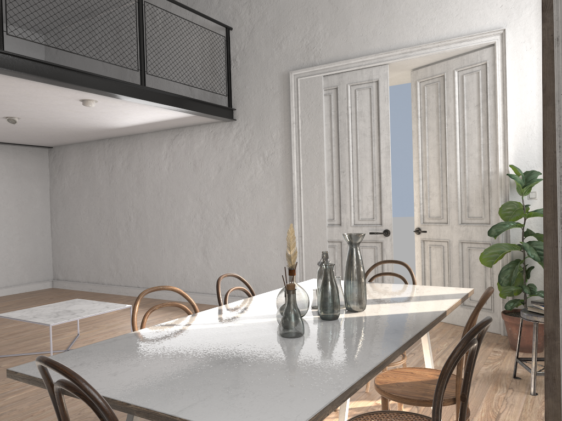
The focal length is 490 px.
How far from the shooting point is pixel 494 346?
14.3 ft

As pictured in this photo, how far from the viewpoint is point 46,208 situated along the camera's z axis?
8507 millimetres

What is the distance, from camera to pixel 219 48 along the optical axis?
6.10 meters

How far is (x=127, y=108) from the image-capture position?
5.45 m

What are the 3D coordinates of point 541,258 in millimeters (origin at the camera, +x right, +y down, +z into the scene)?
(2135, 359, 3990)

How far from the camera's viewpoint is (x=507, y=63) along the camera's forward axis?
4.60 metres

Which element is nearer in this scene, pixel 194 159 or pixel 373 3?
pixel 373 3

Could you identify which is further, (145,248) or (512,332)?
(145,248)

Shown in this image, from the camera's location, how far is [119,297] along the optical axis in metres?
7.36

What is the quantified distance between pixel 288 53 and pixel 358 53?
0.93 m

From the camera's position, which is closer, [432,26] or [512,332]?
[512,332]

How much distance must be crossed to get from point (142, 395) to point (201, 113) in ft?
15.7

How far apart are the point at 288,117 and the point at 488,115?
2266 millimetres

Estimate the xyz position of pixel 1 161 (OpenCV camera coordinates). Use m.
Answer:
(-4.52, -0.86, 7.87)

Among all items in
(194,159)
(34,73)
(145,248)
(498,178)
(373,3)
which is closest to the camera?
(34,73)

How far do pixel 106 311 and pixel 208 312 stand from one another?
7.83 ft

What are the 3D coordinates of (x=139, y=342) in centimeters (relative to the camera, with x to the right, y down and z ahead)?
(-57, 51, 195)

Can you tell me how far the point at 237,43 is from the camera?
630 cm

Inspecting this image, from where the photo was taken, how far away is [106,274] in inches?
308

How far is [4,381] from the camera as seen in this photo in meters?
3.81

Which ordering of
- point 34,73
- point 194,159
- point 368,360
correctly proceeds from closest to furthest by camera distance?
point 368,360 → point 34,73 → point 194,159

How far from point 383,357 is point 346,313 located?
70 cm

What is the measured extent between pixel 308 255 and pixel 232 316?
3.51 metres
